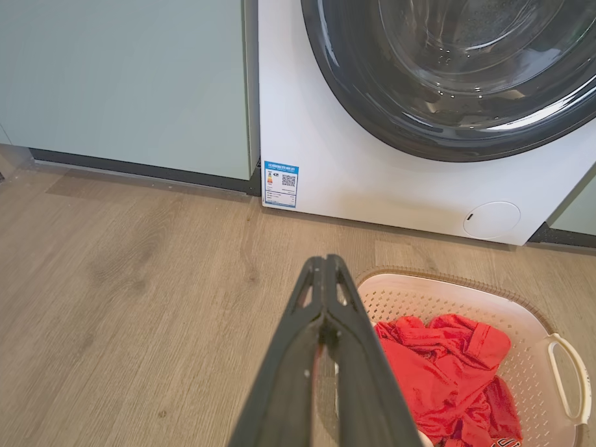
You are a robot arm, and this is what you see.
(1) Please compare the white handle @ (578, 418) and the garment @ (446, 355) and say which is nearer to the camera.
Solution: The white handle.
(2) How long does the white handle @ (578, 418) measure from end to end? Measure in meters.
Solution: 0.106 meters.
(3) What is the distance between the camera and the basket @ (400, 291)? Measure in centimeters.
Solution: 49.3 centimeters.
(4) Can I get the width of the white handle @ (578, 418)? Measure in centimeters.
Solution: 3.9 centimeters.
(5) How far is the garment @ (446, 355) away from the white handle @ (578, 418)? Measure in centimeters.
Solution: 16.8 centimeters.
